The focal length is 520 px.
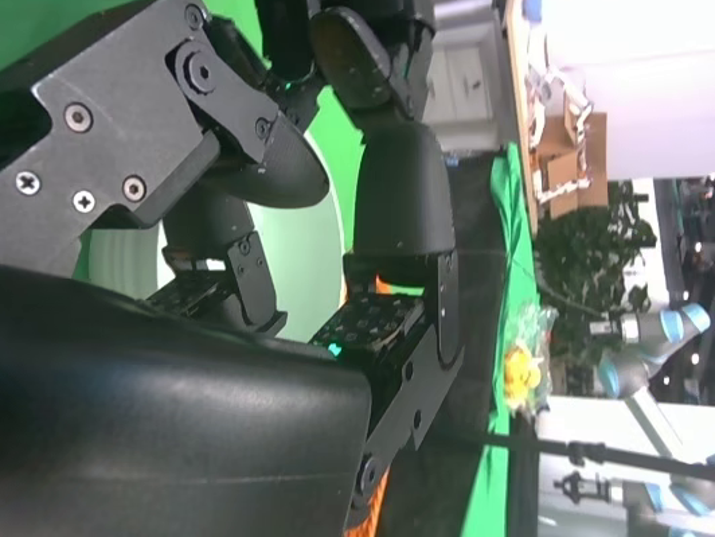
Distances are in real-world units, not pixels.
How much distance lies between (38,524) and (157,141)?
7.1 cm

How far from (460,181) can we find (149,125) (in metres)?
1.318

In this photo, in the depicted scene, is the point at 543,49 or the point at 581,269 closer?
the point at 543,49

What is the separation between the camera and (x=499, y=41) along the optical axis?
202.6 cm

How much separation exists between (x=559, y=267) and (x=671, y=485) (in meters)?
3.059

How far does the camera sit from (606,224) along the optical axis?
14.227 ft

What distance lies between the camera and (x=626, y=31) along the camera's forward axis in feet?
6.916

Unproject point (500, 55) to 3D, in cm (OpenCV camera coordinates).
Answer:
(58.0, -86.0, 206.8)

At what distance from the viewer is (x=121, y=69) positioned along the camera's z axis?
0.100 m

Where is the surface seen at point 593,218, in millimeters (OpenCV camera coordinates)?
(1984, -418, 4300)

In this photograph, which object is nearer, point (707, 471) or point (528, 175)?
point (707, 471)

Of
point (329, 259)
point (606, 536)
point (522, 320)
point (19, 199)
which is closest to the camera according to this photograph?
point (19, 199)

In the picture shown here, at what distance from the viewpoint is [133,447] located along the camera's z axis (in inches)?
2.92

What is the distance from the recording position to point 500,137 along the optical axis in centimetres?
237.5

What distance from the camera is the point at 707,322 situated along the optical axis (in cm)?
131.3

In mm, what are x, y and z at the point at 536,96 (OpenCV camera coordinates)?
(752, -721, 2138)

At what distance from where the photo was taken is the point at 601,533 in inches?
59.28

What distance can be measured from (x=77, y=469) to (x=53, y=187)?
4.8 cm

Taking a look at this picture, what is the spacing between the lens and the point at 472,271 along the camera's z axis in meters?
1.191

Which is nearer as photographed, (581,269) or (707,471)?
(707,471)

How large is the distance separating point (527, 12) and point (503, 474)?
171.3cm

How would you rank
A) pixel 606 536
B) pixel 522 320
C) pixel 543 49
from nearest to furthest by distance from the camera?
pixel 522 320
pixel 606 536
pixel 543 49

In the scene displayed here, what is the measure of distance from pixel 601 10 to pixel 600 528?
192.5 cm
